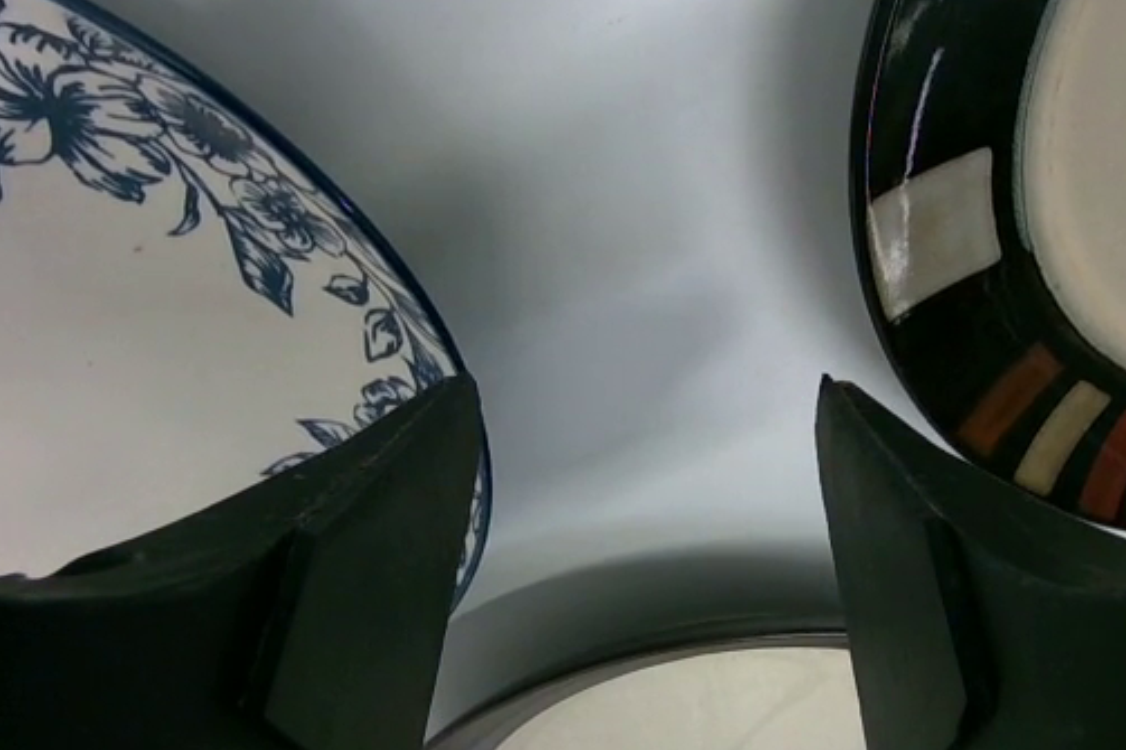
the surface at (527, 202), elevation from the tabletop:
0.0 in
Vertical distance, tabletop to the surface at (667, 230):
0.0 in
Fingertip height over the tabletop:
1.5 in
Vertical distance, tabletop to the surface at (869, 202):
0.9 in
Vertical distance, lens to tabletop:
5.8 in
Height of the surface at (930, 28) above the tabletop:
0.8 in
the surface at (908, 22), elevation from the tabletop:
0.9 in
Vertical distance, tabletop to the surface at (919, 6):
0.8 in
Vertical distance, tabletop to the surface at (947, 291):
0.8 in
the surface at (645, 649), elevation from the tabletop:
1.0 in
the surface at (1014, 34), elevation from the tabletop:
0.6 in
